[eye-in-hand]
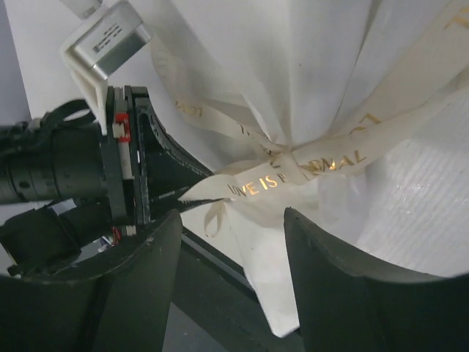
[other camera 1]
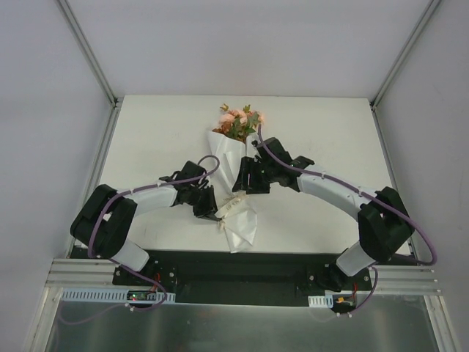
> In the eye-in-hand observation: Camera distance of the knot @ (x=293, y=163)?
It's about 21.0 centimeters away.
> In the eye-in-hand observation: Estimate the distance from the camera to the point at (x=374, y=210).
I'd estimate 21.2 centimeters.
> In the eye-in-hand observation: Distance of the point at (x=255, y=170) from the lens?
The point at (x=255, y=170) sits about 21.9 centimeters away.
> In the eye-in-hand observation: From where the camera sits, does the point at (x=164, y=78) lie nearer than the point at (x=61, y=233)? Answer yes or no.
Yes.
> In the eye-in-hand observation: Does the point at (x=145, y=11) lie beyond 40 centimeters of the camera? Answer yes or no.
No.
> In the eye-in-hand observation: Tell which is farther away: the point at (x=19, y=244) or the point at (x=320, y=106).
The point at (x=19, y=244) is the more distant one.
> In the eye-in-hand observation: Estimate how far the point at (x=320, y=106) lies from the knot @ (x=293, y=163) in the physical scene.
Straight line: 4.6 centimeters.
